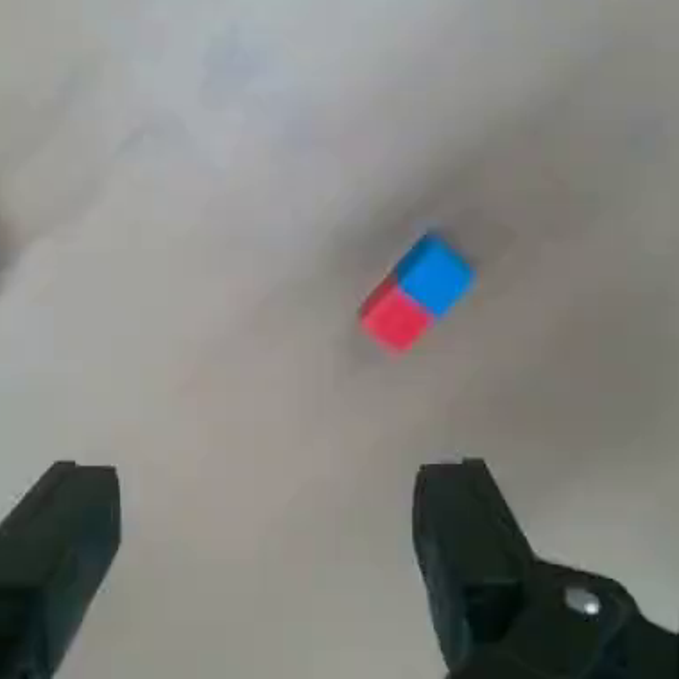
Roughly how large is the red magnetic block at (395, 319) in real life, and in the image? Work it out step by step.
Physical size ≈ 3.9 cm
Opposite edges: (371, 295), (414, 338)
Apparent size = √((414 - 371)² + (338 - 295)²) = 61 px
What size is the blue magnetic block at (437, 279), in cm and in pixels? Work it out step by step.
Physical size ≈ 4.4 cm
Opposite edges: (409, 251), (457, 299)
Apparent size = √((457 - 409)² + (299 - 251)²) = 68 px
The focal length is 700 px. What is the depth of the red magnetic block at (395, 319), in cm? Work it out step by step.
Distance = focal length × physical size / apparent size = 700 × 3.9 / 61 = 44.8 cm
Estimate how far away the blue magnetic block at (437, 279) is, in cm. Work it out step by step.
Distance = focal length × physical size / apparent size = 700 × 4.4 / 68 = 45.3 cm
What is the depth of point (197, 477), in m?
0.53
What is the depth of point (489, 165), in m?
0.45
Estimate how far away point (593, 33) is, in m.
0.43
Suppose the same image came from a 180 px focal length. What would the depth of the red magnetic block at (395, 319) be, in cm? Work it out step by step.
Distance = focal length × physical size / apparent size = 180 × 3.9 / 61 = 11.5 cm
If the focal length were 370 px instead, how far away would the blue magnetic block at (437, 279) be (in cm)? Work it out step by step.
Distance = focal length × physical size / apparent size = 370 × 4.4 / 68 = 23.9 cm
